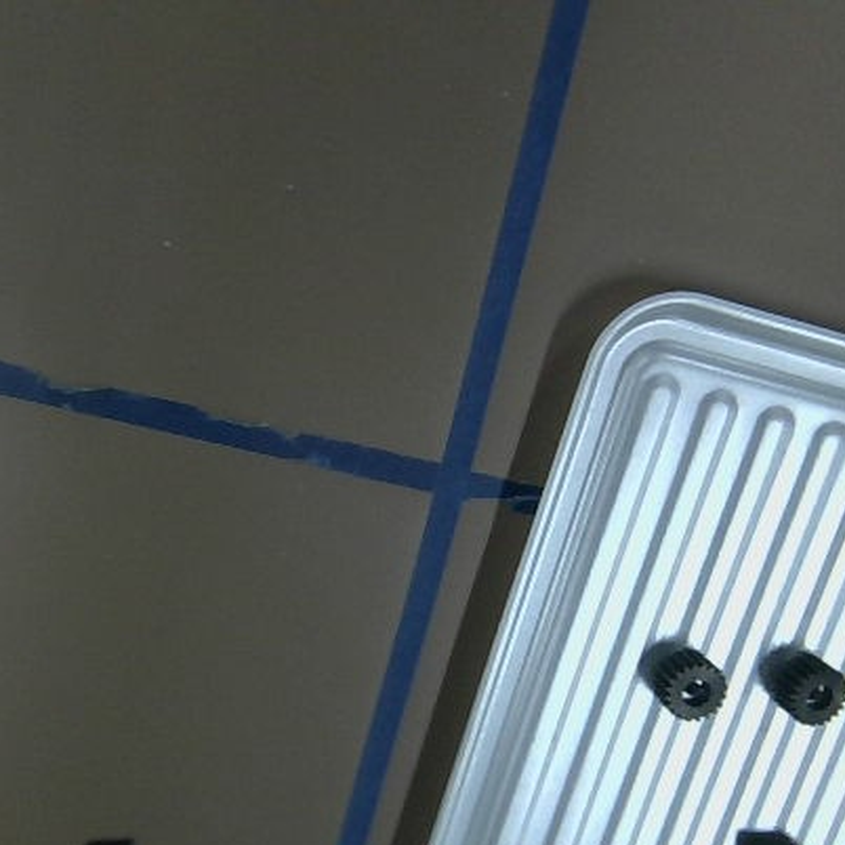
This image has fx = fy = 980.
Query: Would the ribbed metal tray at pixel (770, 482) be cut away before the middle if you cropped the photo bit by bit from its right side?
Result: yes
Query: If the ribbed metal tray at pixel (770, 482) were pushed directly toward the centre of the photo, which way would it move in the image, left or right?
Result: left
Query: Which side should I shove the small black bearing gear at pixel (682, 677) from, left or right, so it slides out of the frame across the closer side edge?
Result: left
